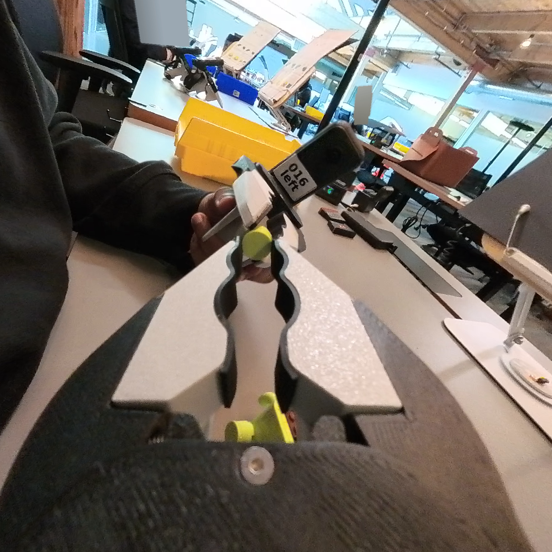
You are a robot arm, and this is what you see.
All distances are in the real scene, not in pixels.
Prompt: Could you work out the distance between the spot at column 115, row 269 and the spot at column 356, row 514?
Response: 288 mm

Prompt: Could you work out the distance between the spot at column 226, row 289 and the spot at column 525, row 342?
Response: 671 mm

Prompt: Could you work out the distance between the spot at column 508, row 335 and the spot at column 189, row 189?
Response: 545 mm

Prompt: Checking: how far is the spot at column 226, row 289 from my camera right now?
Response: 100 mm

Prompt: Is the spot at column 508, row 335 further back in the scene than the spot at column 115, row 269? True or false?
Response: true

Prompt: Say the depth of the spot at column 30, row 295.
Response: 173 mm

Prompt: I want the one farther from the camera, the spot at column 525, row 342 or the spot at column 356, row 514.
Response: the spot at column 525, row 342

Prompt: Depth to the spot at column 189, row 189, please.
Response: 312 mm

